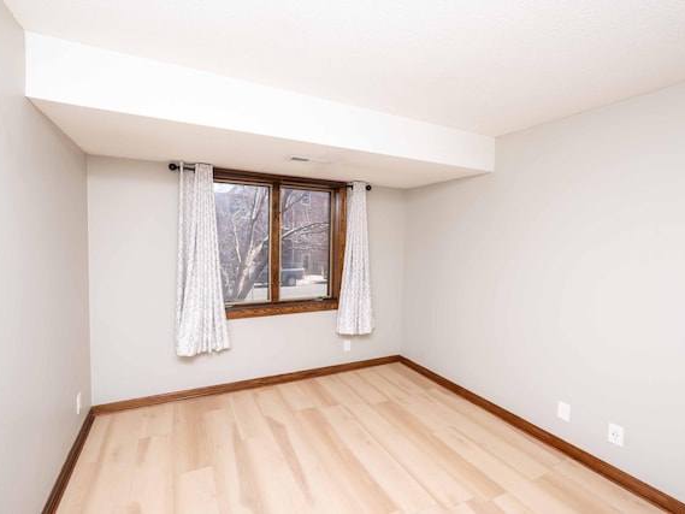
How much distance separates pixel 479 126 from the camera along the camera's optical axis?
246 cm

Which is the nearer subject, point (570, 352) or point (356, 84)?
point (356, 84)

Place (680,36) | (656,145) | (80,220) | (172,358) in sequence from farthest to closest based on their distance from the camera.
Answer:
(172,358) → (80,220) → (656,145) → (680,36)

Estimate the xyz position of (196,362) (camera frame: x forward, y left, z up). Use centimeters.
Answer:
(280, 129, -93)

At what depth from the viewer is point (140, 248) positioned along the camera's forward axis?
2546 mm

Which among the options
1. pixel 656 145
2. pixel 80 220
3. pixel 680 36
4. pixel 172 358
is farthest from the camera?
pixel 172 358

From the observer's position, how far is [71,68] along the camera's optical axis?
1420mm

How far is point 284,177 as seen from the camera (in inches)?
121

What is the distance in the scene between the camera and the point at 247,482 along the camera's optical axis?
1851 millimetres

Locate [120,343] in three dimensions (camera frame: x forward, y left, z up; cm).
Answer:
(252, 178, -69)

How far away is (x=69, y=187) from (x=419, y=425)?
292cm

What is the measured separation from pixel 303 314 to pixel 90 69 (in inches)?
96.5

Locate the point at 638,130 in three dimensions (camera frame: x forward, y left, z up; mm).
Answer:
(1891, -1671, 716)

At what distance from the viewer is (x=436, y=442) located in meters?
2.31

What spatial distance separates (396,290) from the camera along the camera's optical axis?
3782 mm

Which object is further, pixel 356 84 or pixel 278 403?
pixel 278 403

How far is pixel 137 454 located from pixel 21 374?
1068 millimetres

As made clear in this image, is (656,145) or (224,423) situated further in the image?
(224,423)

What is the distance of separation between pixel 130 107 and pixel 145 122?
114mm

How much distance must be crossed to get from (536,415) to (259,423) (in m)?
2.05

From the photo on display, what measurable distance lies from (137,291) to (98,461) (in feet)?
3.84

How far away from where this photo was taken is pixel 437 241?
10.8 feet

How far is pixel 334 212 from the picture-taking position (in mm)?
3454
